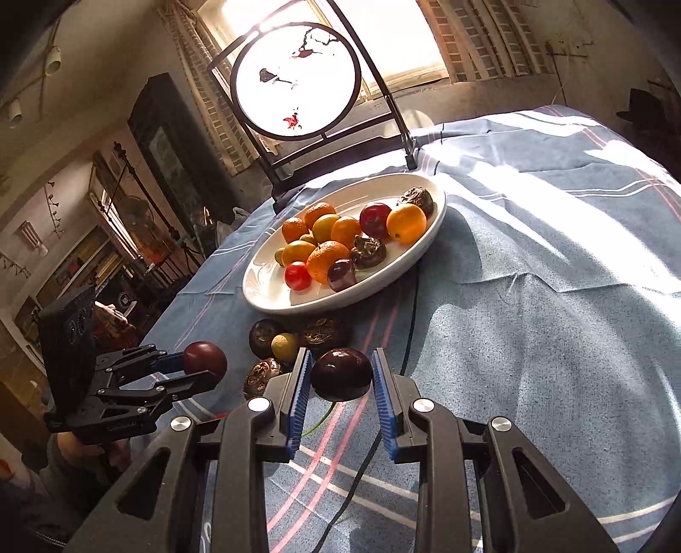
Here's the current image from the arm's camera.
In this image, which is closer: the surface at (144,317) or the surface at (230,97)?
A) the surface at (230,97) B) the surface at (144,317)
A
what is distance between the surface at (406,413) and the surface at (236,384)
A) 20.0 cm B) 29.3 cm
A
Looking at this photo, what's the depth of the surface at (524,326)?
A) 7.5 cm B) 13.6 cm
B
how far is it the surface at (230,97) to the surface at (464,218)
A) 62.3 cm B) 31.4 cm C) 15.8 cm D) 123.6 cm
A
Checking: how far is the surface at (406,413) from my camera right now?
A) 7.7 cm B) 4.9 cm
A
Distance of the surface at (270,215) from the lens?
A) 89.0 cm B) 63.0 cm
B
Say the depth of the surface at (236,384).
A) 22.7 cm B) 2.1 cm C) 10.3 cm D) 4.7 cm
A
